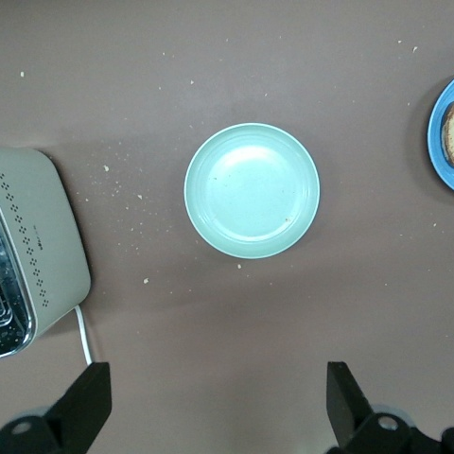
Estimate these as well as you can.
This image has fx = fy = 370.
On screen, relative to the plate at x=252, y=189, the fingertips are lower.
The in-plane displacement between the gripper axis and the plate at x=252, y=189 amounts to 23 millimeters to the right and 90 millimeters up.
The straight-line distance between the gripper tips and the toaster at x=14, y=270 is 339 millimeters.
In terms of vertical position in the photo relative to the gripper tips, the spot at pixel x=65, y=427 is further down.
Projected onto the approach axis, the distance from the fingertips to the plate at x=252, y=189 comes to 400 millimeters.
